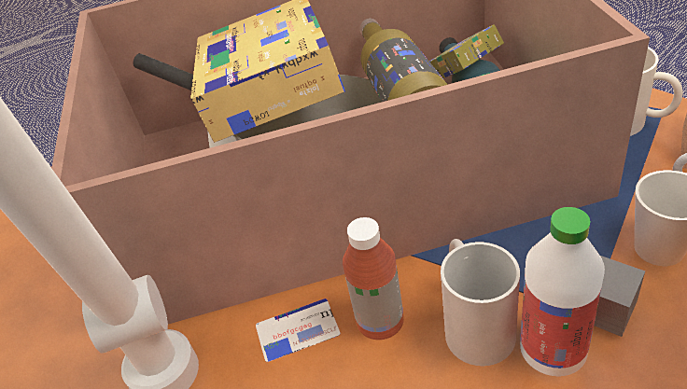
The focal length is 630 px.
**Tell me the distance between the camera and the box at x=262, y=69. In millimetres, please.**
approximately 700 millimetres

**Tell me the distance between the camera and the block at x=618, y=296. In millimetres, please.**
approximately 613 millimetres

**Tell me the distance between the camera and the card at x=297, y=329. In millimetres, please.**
approximately 704 millimetres

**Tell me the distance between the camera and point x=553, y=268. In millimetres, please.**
approximately 529 millimetres

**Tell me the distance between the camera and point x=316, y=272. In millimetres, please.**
approximately 736 millimetres

